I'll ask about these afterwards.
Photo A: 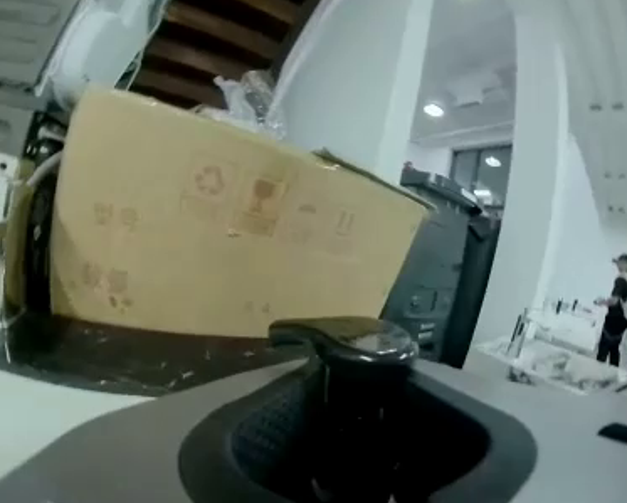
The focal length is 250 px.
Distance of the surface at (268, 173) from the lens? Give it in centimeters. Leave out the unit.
29.0
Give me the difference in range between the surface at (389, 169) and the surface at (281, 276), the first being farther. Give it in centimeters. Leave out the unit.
31.3
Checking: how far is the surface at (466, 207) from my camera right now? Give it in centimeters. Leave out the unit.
97.8
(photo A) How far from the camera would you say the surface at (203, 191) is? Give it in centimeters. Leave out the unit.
27.2
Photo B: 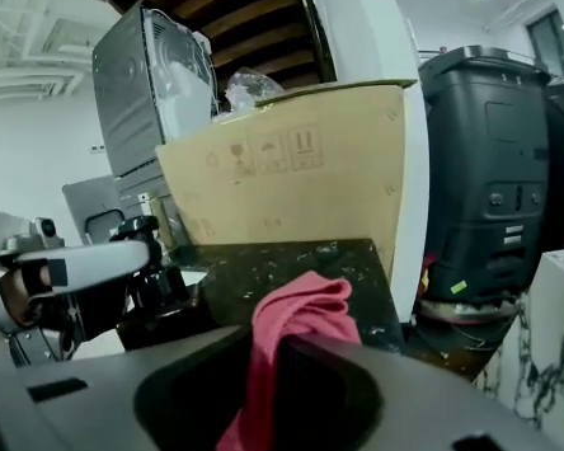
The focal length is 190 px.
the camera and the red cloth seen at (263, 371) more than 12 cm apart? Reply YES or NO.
NO
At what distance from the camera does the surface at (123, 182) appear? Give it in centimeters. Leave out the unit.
83.4
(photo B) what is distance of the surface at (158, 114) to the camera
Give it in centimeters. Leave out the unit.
65.8
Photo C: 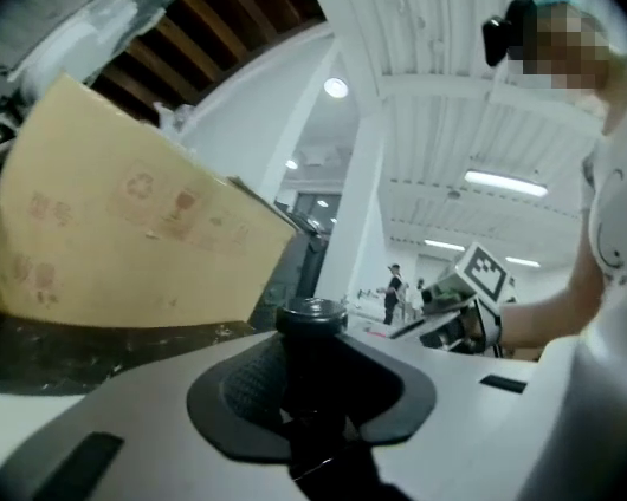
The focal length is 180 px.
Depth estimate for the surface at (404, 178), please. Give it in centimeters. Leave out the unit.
283.8
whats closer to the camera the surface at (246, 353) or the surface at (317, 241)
surface at (246, 353)
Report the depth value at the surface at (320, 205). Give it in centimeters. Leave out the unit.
407.3
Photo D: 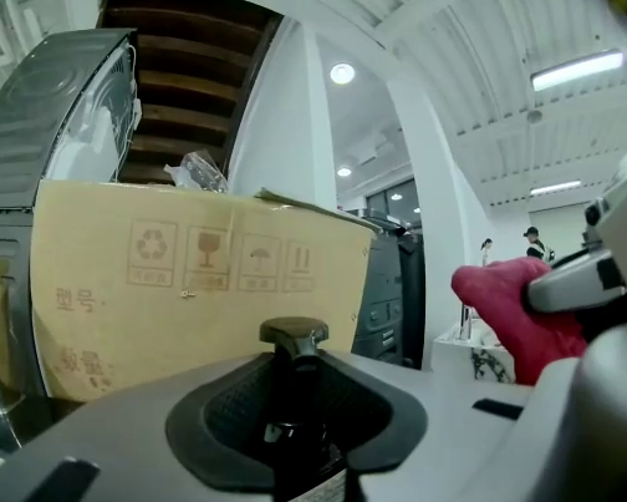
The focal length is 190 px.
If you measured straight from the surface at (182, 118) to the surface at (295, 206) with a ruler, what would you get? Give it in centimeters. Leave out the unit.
168.4
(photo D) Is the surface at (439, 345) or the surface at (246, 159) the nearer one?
surface at (439, 345)
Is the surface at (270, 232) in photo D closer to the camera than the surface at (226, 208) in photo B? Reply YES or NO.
YES
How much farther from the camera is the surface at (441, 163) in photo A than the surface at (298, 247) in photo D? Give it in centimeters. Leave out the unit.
326.3
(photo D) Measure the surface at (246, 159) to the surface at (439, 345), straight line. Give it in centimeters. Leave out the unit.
172.8
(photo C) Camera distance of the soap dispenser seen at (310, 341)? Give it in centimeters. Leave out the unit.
8.3
